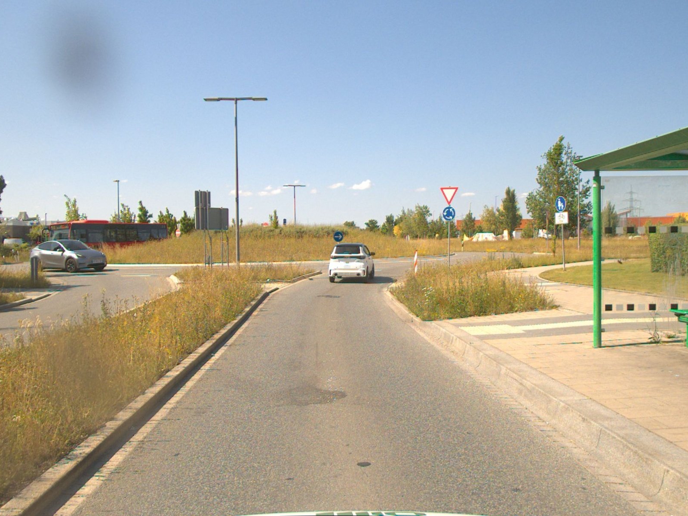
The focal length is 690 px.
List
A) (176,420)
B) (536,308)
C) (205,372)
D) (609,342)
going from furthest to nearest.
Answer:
(536,308) > (609,342) > (205,372) > (176,420)

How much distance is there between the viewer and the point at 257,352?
1056cm

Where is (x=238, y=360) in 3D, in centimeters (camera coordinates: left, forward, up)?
(148, 981, -138)

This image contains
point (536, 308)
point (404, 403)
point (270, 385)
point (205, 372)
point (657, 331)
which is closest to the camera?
point (404, 403)

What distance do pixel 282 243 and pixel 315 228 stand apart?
4079 millimetres

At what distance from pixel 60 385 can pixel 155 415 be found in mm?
1212

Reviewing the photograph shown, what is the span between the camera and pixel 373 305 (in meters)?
18.7

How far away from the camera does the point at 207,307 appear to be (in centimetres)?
1298

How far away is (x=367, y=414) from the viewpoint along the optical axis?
669 centimetres

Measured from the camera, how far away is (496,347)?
32.4 feet

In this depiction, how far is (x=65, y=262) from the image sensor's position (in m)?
35.7

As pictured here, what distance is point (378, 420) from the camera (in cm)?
643

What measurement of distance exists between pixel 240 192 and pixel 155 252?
17.5 m

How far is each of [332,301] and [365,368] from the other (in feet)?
34.5

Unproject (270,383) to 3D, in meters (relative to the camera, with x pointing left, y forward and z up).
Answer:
(0.86, 8.13, -1.40)

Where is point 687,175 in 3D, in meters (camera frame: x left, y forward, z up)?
(-4.65, 9.46, 1.06)

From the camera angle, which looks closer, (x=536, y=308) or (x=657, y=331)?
(x=657, y=331)

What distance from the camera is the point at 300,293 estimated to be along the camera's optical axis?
73.1ft

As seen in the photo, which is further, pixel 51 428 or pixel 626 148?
pixel 626 148

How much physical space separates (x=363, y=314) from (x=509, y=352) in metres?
7.61

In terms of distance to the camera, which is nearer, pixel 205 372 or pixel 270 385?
pixel 270 385

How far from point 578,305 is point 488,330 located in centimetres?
403

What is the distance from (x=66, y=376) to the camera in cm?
643
